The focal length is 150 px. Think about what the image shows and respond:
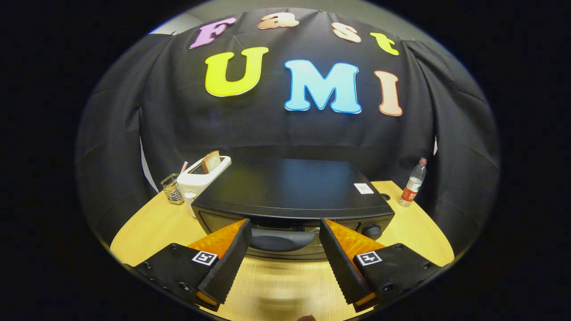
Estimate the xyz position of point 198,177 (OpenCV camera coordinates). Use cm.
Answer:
(-22.3, 3.1, 31.0)

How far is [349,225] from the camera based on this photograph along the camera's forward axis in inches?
6.86

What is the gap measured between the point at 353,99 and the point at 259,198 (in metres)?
0.668

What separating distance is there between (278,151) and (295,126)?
15.0 centimetres

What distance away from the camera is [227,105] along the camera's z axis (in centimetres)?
56.9

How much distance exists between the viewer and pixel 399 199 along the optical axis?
0.413m

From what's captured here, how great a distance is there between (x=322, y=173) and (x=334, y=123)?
431 millimetres

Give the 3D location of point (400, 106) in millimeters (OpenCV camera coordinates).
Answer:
(641, -398, 592)

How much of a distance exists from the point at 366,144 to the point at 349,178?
0.497 m

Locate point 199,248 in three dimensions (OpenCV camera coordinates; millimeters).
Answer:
(-65, 69, 74)

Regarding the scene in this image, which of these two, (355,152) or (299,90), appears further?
(355,152)

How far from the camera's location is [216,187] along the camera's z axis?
0.744 ft

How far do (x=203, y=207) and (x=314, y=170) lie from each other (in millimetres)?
231

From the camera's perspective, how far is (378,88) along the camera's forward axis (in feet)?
1.840

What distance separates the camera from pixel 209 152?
0.639 metres

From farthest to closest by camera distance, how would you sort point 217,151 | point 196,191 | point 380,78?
1. point 380,78
2. point 217,151
3. point 196,191

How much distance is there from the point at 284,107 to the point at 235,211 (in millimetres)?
554

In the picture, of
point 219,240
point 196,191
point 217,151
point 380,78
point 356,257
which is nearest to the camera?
point 356,257

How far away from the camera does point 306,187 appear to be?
0.244m

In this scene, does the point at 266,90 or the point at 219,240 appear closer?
the point at 219,240

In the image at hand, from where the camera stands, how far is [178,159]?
2.078 feet

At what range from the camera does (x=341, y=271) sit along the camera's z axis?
6.7 cm
